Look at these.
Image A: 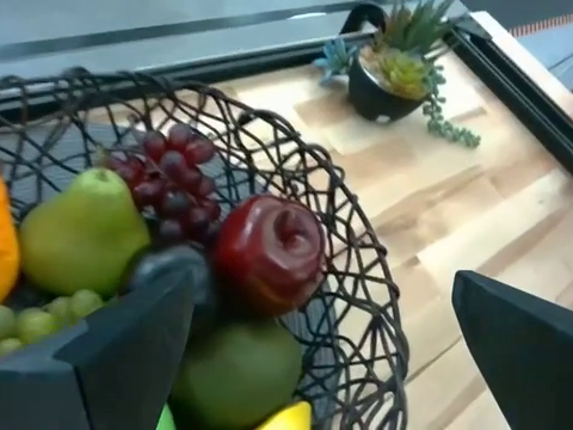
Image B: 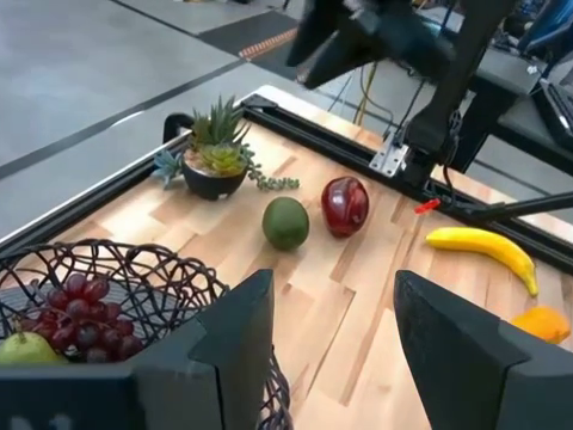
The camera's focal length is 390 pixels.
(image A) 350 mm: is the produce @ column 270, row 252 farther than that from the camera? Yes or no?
no
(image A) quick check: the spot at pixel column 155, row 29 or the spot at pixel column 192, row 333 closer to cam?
the spot at pixel column 192, row 333
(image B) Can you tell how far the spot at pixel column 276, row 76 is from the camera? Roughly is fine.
2979 mm
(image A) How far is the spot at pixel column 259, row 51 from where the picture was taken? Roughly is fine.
470 mm
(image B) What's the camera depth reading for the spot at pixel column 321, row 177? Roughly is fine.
719 mm
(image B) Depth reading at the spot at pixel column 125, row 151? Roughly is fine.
1952 mm
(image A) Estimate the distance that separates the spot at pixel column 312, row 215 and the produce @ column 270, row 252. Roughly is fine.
38 mm
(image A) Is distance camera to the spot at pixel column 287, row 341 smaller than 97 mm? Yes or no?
no
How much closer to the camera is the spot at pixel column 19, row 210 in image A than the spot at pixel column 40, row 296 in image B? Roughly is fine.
77 mm
